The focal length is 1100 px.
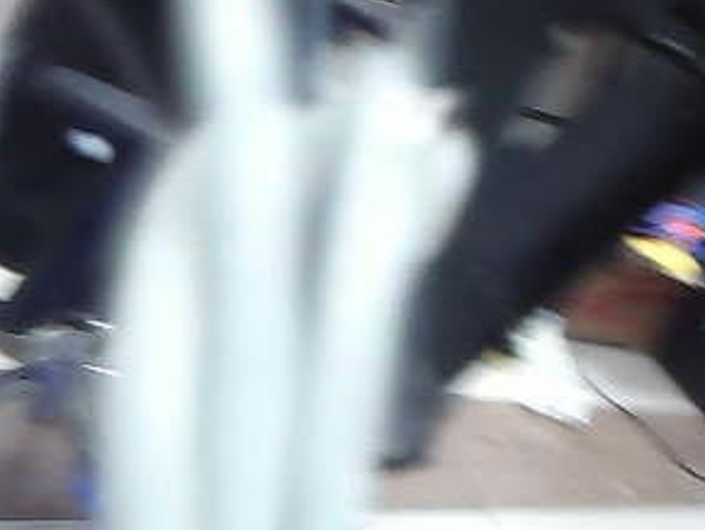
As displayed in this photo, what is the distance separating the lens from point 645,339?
108.62 inches

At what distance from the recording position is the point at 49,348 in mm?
1519

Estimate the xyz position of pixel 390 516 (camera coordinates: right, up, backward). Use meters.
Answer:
(0.063, -0.425, -1.865)

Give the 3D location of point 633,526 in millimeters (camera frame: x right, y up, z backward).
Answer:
(548, -511, -2188)

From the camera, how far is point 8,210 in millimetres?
1164

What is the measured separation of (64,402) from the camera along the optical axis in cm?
154.6

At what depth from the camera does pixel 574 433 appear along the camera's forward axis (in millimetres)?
2386

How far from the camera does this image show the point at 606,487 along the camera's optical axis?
226.4 centimetres

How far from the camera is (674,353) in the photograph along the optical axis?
2.715 meters

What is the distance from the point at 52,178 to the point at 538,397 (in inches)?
60.12

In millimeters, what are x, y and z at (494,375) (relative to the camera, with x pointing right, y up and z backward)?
(311, -243, -2433)

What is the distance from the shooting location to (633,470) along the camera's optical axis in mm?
2368

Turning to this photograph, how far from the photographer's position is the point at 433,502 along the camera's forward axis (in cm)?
195.8
